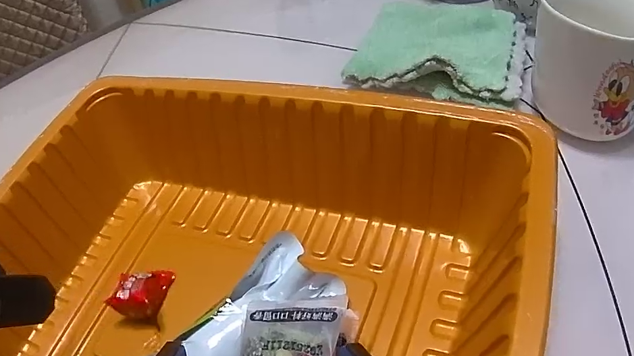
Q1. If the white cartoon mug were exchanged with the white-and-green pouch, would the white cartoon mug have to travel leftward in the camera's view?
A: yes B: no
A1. A

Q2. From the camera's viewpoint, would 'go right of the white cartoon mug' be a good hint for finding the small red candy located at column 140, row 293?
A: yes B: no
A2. B

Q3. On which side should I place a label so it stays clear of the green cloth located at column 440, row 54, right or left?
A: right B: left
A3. B

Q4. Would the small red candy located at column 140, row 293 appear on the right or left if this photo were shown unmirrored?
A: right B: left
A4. B

